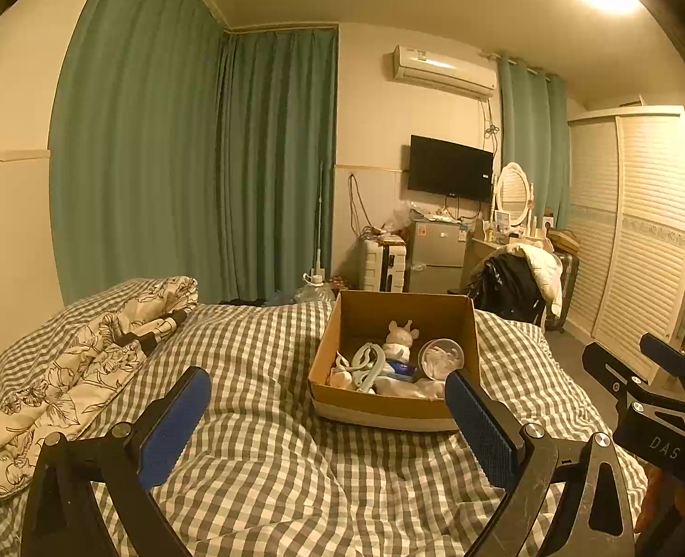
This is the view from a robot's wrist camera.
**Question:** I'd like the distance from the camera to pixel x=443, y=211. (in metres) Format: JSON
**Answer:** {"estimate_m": 2.150}

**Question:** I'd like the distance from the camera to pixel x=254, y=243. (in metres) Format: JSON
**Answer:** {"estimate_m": 2.216}

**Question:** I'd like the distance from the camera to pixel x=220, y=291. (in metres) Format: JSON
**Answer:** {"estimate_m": 2.234}

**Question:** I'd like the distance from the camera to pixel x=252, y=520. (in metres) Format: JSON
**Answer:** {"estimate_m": 0.172}

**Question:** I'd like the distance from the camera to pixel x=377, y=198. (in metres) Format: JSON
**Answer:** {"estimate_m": 2.139}

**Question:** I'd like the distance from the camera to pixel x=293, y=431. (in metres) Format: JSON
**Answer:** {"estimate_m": 0.329}

